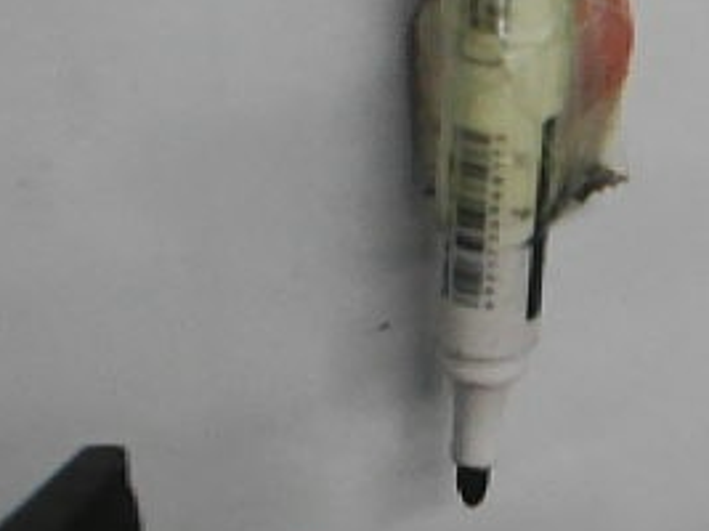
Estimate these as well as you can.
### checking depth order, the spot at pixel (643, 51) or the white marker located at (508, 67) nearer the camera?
the white marker located at (508, 67)

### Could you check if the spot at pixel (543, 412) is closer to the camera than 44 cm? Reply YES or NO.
YES

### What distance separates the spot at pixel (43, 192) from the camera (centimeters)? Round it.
18 cm

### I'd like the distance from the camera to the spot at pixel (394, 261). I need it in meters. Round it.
0.19 m

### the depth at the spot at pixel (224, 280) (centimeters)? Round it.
19 cm

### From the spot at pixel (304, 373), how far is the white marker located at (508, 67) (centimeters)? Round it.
6 cm

